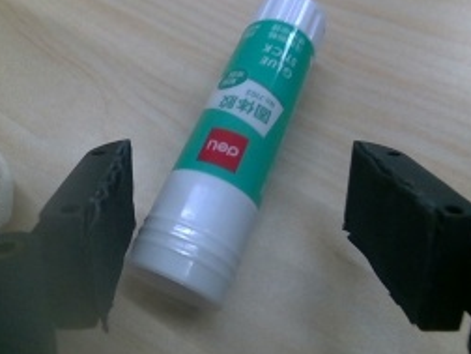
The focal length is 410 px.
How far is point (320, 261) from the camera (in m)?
0.113
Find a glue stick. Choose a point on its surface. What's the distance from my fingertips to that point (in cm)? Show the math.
Where the fingertips would meet: at (237, 169), depth ≈ 11.2 cm
Glue stick: at (195, 229), depth ≈ 9.2 cm
Ahead = object depth - fingertip depth = 9.2 - 11.2 = -2.0 cm
Right of the fingertips ≈ -1.1 cm
Down from the fingertips ≈ 1.2 cm
Straight-line distance = √(ahead² + right² + down²) = √((-2.0)² + (-1.1)² + 1.2²) = 2.6 cm
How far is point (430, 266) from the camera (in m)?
0.068
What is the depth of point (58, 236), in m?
0.064
